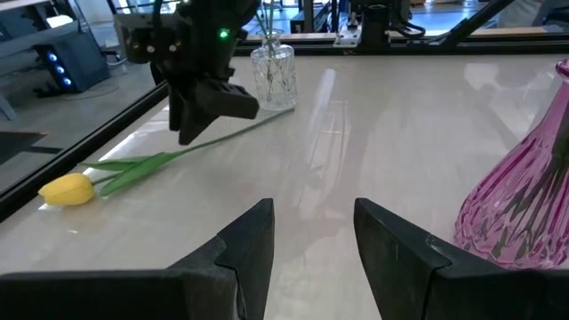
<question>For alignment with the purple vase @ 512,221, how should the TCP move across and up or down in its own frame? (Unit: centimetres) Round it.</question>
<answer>right: 14; down: 4</answer>
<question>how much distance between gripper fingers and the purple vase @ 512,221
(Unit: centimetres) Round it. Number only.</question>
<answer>16</answer>
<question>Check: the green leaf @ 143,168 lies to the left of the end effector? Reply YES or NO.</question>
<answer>YES.</answer>
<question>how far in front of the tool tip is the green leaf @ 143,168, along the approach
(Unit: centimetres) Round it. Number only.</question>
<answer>22</answer>
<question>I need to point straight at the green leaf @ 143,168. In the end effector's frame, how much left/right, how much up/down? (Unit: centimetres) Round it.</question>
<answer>left: 18; down: 7</answer>
